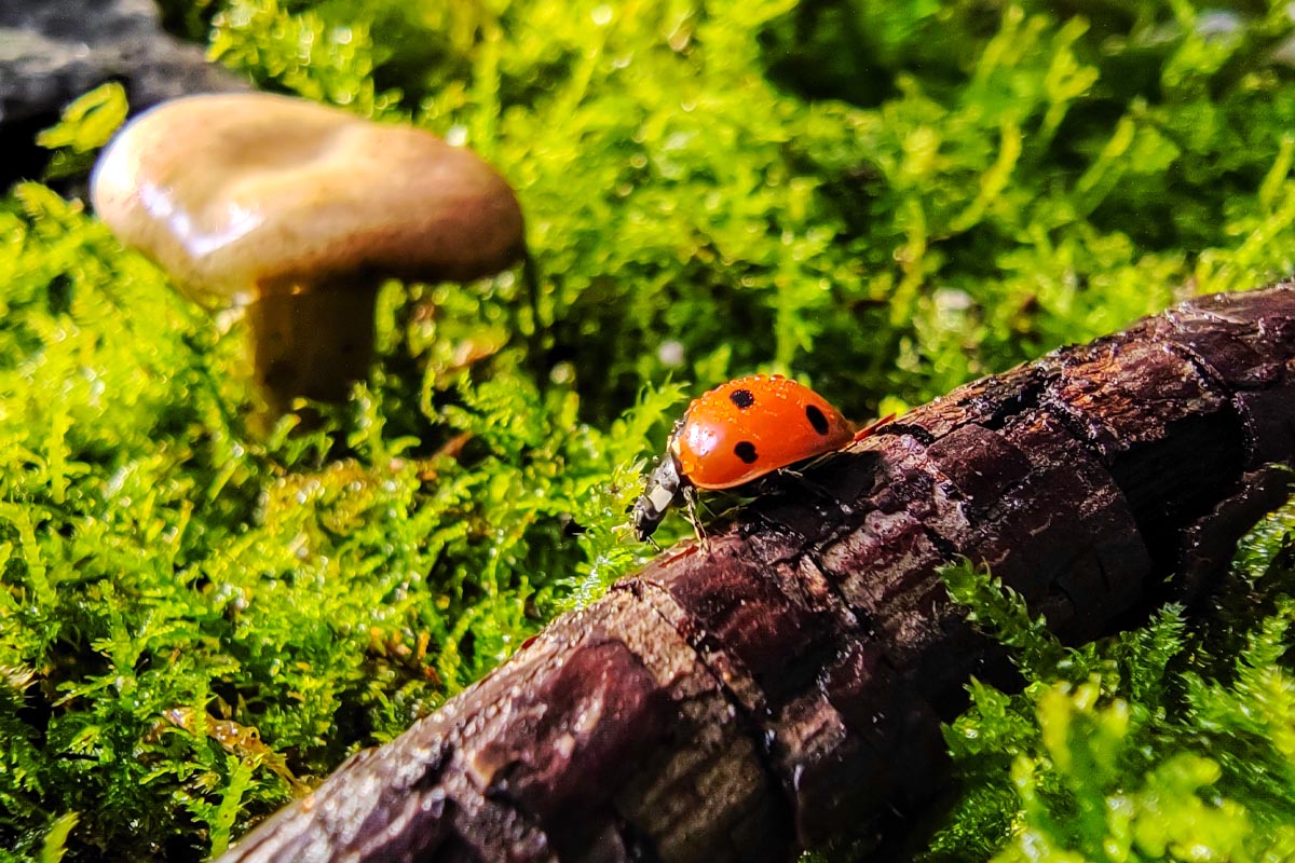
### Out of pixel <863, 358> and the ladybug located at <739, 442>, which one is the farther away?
pixel <863, 358>

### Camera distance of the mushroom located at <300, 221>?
3.6 cm

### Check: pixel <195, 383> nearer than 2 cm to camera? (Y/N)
N

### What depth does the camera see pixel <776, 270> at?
5.1 cm

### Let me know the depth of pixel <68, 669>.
3.5 cm

